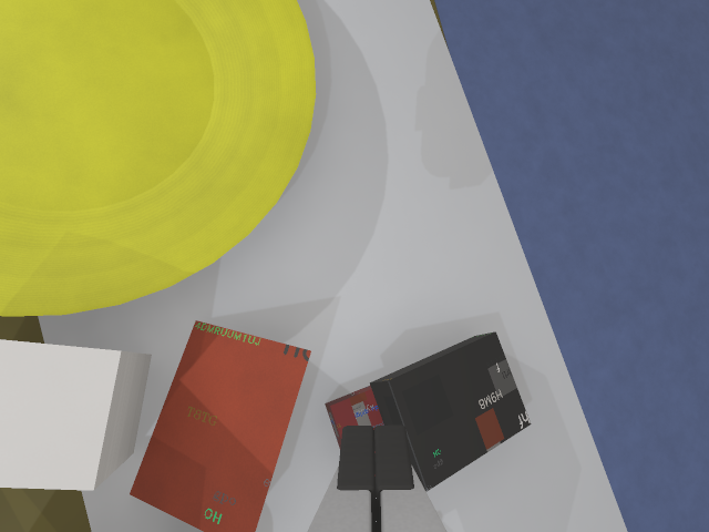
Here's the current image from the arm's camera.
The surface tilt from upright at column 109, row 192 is 90°.
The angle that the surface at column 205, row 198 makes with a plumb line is 65°.
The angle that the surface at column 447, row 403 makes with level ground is 14°.
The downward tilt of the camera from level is 72°.
